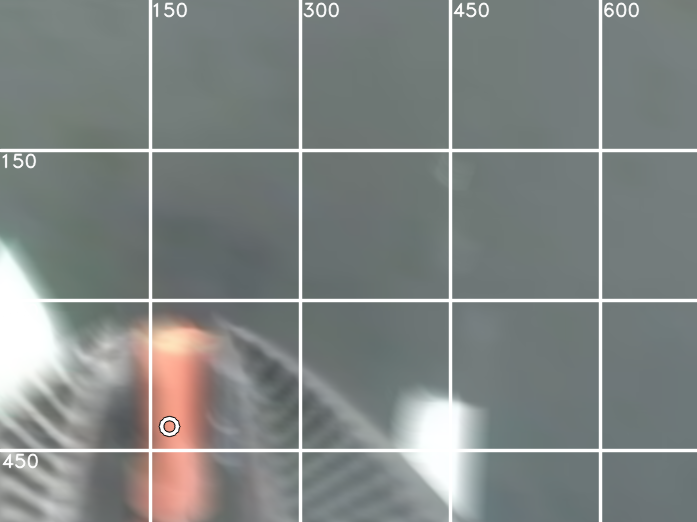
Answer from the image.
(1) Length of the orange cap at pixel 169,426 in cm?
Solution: about 3.1 cm
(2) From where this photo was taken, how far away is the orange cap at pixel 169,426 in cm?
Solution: about 13.5 cm
